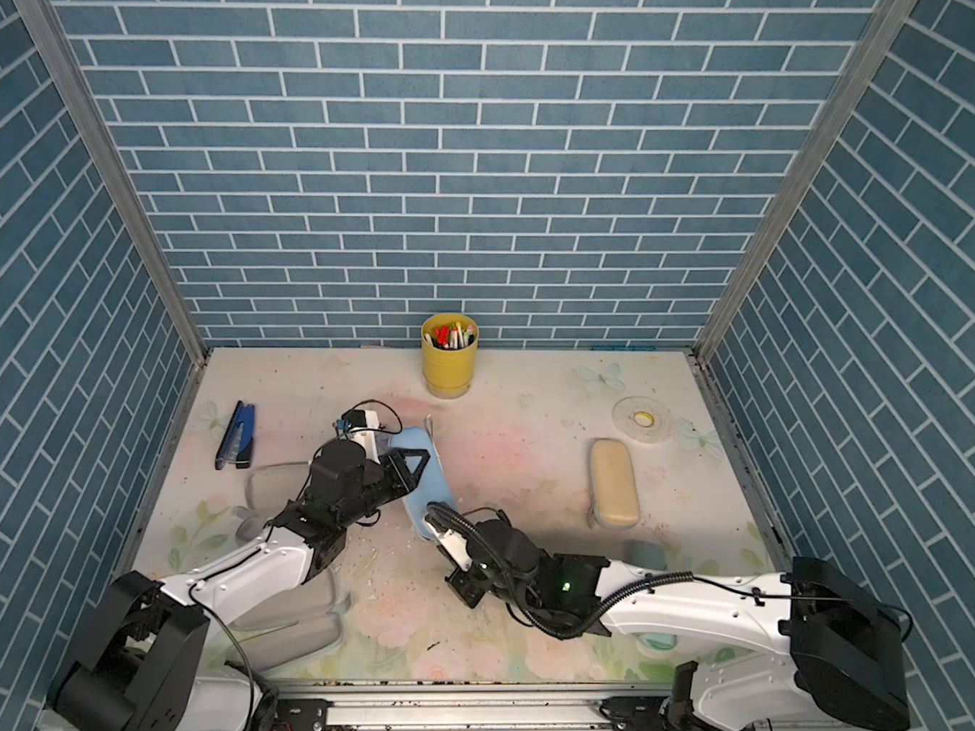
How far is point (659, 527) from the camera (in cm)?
96.2
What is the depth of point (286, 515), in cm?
66.0
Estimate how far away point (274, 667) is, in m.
0.762
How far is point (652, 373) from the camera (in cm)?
121.9
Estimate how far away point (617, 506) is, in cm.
94.4
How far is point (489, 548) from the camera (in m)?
0.565
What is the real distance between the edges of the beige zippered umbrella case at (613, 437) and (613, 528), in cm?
19.1
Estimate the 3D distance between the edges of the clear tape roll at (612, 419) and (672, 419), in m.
0.123
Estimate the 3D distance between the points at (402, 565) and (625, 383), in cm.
64.2
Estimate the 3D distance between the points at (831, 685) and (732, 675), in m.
0.176
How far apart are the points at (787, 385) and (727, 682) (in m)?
0.618
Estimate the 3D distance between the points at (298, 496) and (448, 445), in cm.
44.3
